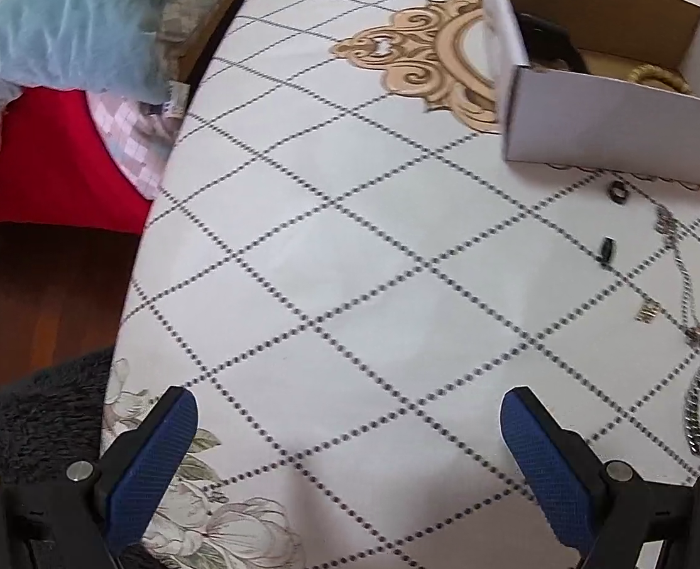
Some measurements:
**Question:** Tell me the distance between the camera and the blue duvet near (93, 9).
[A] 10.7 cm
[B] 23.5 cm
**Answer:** [B] 23.5 cm

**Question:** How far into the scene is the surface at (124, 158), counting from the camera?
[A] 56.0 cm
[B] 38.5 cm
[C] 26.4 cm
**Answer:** [B] 38.5 cm

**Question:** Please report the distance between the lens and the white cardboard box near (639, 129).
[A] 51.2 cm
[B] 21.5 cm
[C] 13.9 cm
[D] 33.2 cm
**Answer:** [C] 13.9 cm

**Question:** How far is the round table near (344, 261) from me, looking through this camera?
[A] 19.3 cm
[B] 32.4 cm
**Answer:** [A] 19.3 cm

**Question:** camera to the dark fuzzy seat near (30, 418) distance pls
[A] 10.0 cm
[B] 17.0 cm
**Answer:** [B] 17.0 cm

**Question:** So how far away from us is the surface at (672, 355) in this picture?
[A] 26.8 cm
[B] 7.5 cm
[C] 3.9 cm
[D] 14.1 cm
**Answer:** [D] 14.1 cm

